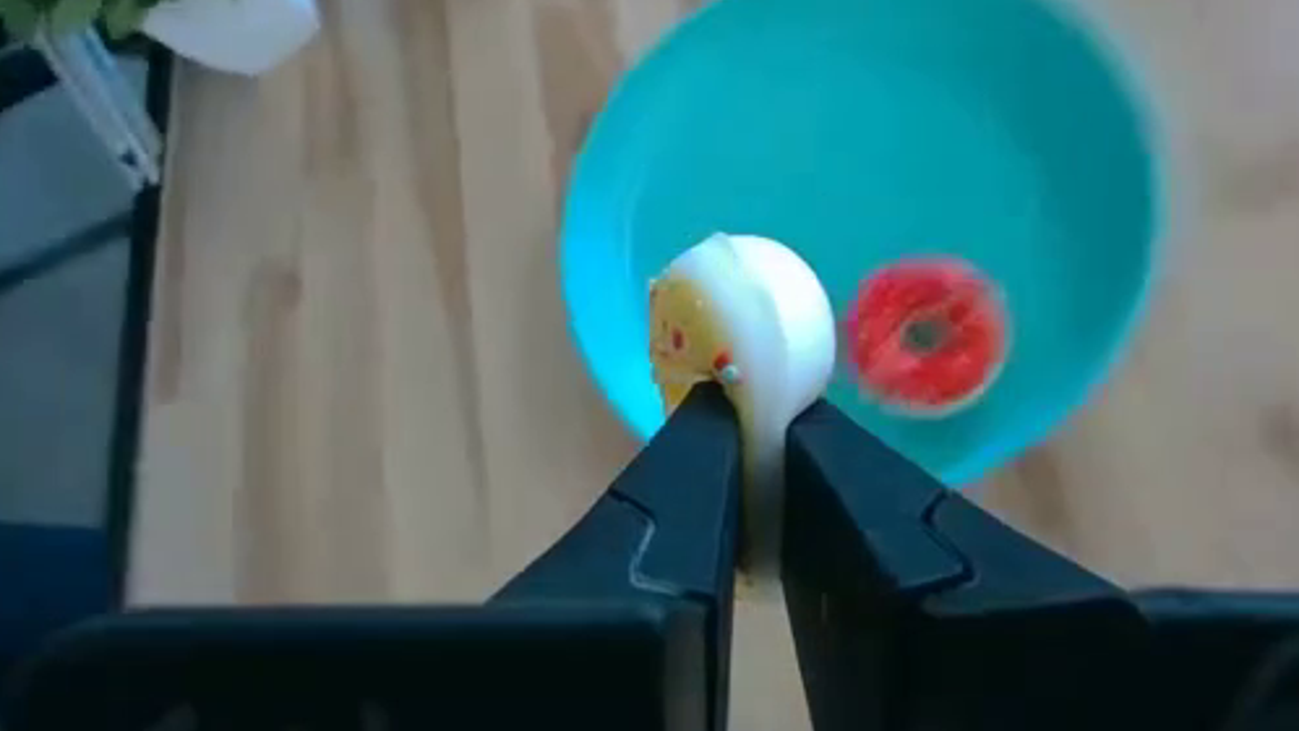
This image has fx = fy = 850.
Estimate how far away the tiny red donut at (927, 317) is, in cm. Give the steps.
Real span ≈ 4.9 cm
Edges: (927, 259), (927, 413)
Apparent span = 413 - 259 = 154 px
Depth = focal length * real span / apparent span = 850 * 4.9 / 154 = 27.0 cm
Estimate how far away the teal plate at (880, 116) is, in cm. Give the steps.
Real span ≈ 19.9 cm
Edges: (574, 162), (1154, 250)
Apparent span = sqrt((1154 - 574)^2 + (250 - 162)^2) = 587 px
Depth = focal length * real span / apparent span = 850 * 19.9 / 587 = 28.8 cm
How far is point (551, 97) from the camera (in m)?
0.373
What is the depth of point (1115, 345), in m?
0.236
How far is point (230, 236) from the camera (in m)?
0.421
